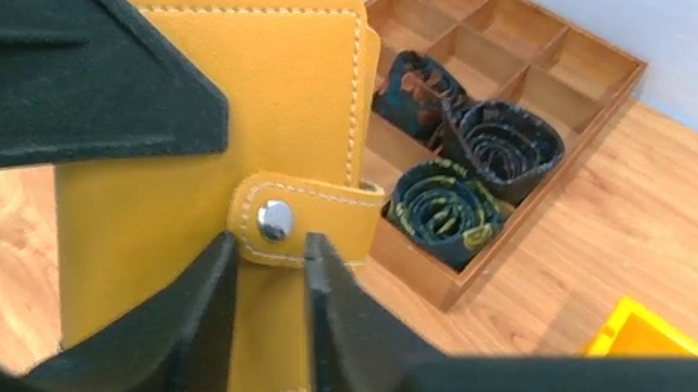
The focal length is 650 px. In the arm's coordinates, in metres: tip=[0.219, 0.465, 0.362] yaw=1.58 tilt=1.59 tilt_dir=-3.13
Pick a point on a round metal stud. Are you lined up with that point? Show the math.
Round metal stud: at (276, 219)
Spot straight below the gripper: (272, 249)
Gap right in the picture ≈ 0.001 m
Gap up in the picture ≈ 0.001 m
Picture right, in the arm's axes = (cos(yaw), sin(yaw)) = (cos(1.58), sin(1.58)) = (-0.009, 1.000)
Picture up, in the arm's axes = (-sin(yaw), cos(yaw)) = (-1.000, -0.009)
Move = gap right * picture right + gap up * picture up = 0.001 * (-0.009, 1.000) + 0.001 * (-1.000, -0.009) = (-0.001, 0.001) m
Target = tip + move = (0.219, 0.465) + (-0.001, 0.001) = (0.218, 0.466) m
Length of the move = sqrt((-0.001)^2 + 0.001^2) = 0.001 m
Lined up (within 0.02 m)? 0.001 < 0.02, so yes
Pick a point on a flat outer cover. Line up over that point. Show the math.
Flat outer cover: at (268, 95)
Spot straight below the gripper: (272, 249)
Gap right in the picture ≈ -0.002 m
Gap up in the picture ≈ 0.022 m
Picture right, in the arm's axes = (cos(yaw), sin(yaw)) = (cos(1.58), sin(1.58)) = (-0.009, 1.000)
Picture up, in the arm's axes = (-sin(yaw), cos(yaw)) = (-1.000, -0.009)
Move = gap right * picture right + gap up * picture up = -0.002 * (-0.009, 1.000) + 0.022 * (-1.000, -0.009) = (-0.022, -0.002) m
Target = tip + move = (0.219, 0.465) + (-0.022, -0.002) = (0.197, 0.463) m
Length of the move = sqrt((-0.022)^2 + (-0.002)^2) = 0.022 m
Already lined up (within 0.02 m)? 0.022 >= 0.02, so no
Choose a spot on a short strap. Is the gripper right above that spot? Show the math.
Short strap: at (328, 214)
Spot straight below the gripper: (272, 249)
Gap right in the picture ≈ 0.013 m
Gap up in the picture ≈ 0.006 m
Picture right, in the arm's axes = (cos(yaw), sin(yaw)) = (cos(1.58), sin(1.58)) = (-0.009, 1.000)
Picture up, in the arm's axes = (-sin(yaw), cos(yaw)) = (-1.000, -0.009)
Move = gap right * picture right + gap up * picture up = 0.013 * (-0.009, 1.000) + 0.006 * (-1.000, -0.009) = (-0.006, 0.013) m
Target = tip + move = (0.219, 0.465) + (-0.006, 0.013) = (0.213, 0.478) m
Length of the move = sqrt((-0.006)^2 + 0.013^2) = 0.014 m
Lined up (within 0.02 m)? 0.014 < 0.02, so yes
